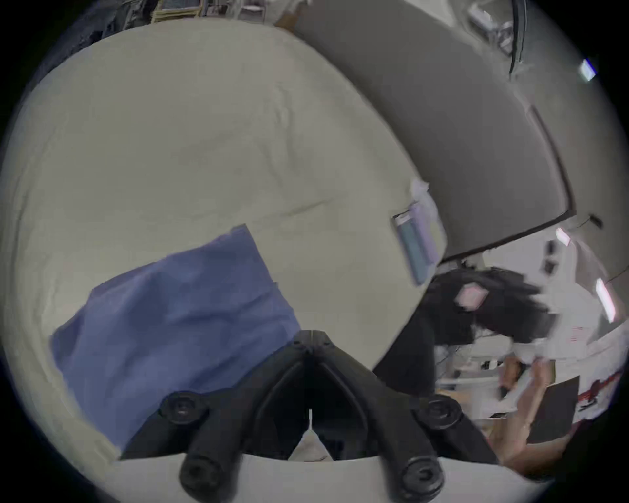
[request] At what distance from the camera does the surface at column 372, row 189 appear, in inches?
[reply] 15in
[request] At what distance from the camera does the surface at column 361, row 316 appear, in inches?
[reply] 10in
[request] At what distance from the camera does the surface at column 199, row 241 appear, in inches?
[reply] 6in
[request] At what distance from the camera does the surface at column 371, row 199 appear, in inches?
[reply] 14in
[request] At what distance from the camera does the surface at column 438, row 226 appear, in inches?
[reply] 21in
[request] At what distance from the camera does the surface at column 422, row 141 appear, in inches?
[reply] 19in
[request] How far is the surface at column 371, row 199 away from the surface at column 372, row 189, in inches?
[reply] 1in
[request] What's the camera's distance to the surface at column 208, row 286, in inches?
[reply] 6in
